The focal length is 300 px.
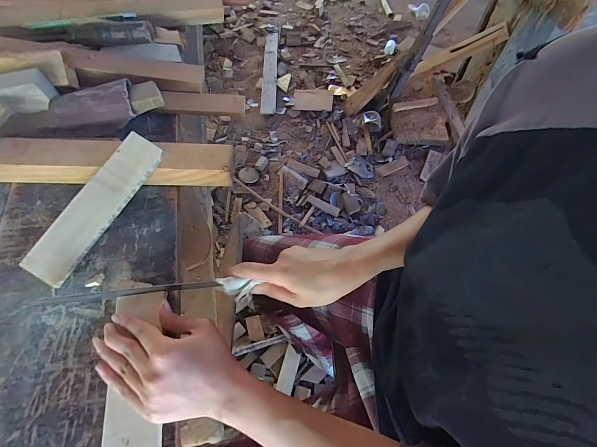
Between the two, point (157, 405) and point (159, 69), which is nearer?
point (157, 405)

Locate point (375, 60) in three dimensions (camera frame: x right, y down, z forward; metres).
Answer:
(0.444, -0.938, 1.746)

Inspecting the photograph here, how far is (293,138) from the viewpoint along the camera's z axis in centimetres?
140.8

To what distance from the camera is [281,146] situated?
4.530 feet

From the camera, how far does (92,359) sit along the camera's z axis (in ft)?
1.01

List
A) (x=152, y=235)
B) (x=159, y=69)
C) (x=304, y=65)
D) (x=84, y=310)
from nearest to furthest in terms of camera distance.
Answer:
(x=84, y=310), (x=152, y=235), (x=159, y=69), (x=304, y=65)

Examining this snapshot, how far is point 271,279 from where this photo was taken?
1.105ft

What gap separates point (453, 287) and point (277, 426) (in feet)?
0.68

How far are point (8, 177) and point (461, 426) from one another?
550mm

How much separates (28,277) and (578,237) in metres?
0.49

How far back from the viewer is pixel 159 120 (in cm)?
46.8

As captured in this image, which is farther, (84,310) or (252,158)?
(252,158)

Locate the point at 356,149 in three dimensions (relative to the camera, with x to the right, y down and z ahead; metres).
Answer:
(0.259, -0.329, 1.349)

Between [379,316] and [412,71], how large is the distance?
1186 mm

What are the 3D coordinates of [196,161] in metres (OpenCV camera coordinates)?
(-0.132, -0.080, 0.392)

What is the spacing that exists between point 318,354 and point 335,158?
2.771ft

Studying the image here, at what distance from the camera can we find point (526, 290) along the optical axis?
0.20m

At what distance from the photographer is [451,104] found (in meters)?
1.38

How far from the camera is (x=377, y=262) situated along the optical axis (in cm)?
35.1

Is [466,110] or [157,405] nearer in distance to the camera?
[157,405]

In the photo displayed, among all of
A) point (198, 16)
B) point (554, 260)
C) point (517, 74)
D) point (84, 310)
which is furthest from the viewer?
point (198, 16)

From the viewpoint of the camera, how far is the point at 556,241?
0.605 ft

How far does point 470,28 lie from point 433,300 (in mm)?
2205
